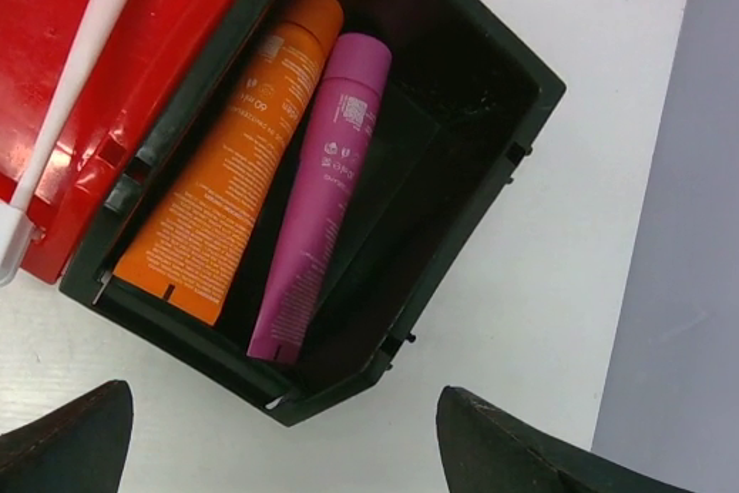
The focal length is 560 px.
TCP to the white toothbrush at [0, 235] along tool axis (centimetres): 6
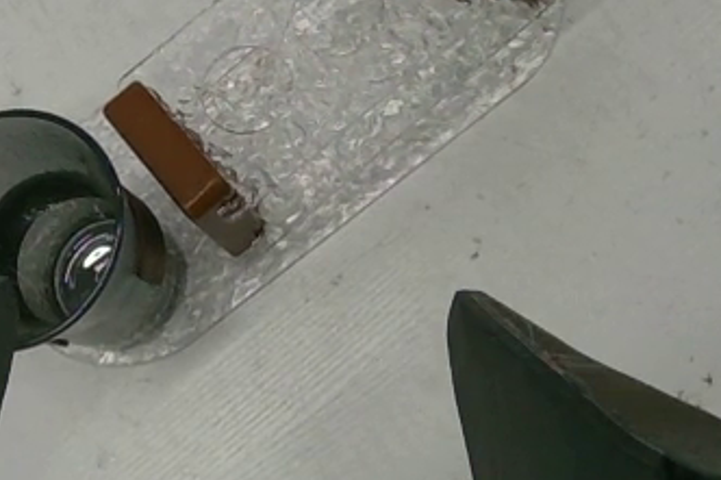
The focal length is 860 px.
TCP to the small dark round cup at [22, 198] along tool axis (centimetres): 13
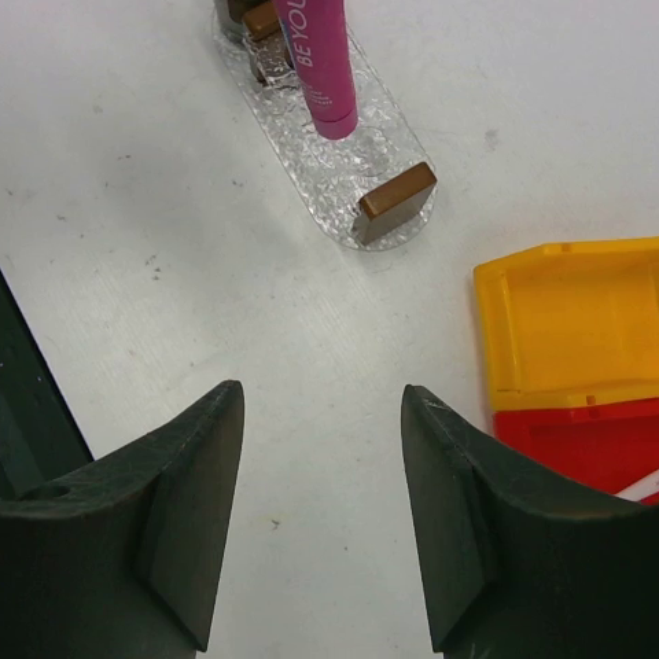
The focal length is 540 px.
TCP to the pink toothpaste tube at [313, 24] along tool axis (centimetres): 19
